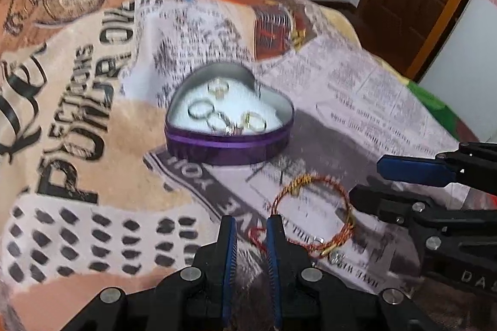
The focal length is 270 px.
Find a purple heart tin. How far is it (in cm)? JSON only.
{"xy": [215, 149], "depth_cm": 19.0}
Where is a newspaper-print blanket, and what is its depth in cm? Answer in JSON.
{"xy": [62, 197], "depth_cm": 12.4}
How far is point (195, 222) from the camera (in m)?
0.153
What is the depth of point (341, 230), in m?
0.173
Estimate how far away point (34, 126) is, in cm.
17.1
